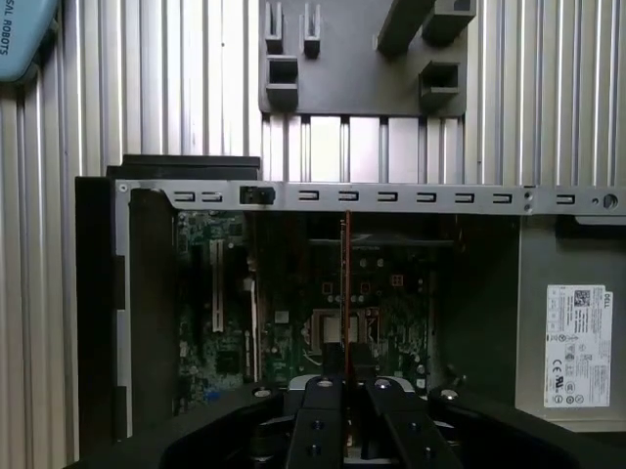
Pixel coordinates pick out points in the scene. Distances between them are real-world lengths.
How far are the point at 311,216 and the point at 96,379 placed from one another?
0.517 ft

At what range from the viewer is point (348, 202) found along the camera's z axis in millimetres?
216

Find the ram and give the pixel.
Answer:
(344,275)

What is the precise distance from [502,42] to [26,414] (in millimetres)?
606

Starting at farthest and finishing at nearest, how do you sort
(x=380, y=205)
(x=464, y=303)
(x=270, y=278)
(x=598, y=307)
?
(x=270, y=278) > (x=464, y=303) > (x=598, y=307) > (x=380, y=205)

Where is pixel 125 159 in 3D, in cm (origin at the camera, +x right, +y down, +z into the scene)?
(-12.1, -5.1, 24.7)

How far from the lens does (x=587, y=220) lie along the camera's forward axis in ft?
0.735

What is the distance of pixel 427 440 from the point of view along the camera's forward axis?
0.285 feet

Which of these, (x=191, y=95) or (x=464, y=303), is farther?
(x=191, y=95)

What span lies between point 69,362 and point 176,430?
1.205 ft

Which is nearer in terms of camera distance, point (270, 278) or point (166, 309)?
point (166, 309)

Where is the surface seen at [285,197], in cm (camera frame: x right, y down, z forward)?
(-1.6, -2.3, 21.5)

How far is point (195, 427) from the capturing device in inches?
3.63

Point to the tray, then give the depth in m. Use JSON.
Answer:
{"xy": [342, 88], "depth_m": 0.379}

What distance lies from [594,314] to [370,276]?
0.601 feet

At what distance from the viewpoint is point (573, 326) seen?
0.240 m

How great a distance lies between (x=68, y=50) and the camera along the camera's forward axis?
373 mm

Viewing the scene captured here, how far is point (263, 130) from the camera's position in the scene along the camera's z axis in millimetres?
383

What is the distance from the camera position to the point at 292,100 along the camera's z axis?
36.5cm

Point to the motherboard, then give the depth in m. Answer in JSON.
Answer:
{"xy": [390, 293], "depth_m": 0.378}
